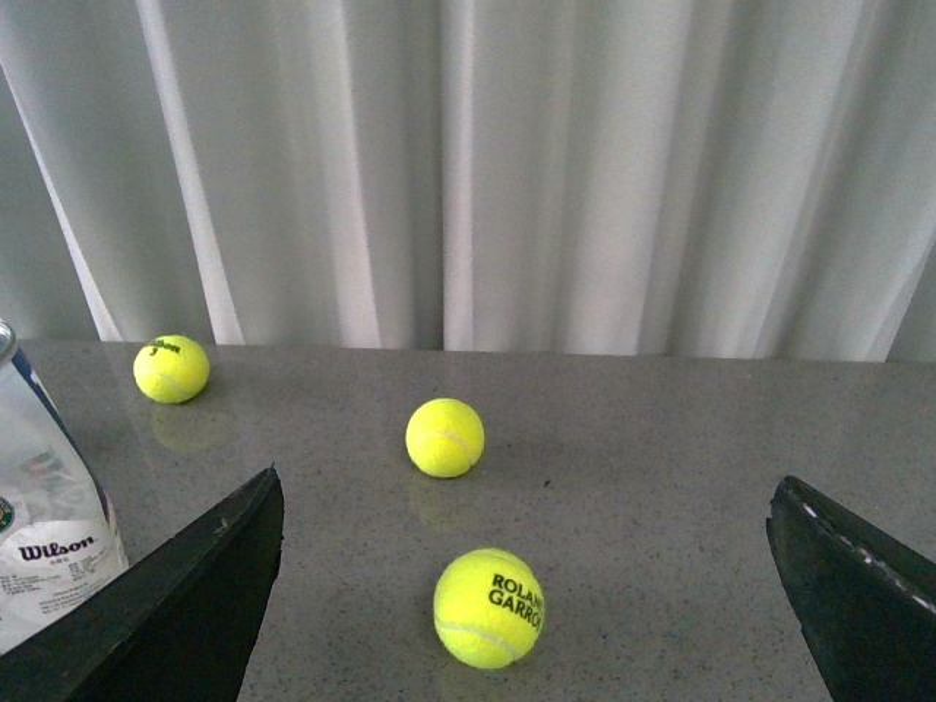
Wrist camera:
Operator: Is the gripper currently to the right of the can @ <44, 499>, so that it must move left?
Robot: Yes
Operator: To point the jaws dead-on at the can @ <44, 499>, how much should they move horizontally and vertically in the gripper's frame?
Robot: 0.213m left and 0.129m down
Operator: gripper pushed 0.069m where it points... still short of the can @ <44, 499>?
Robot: Yes
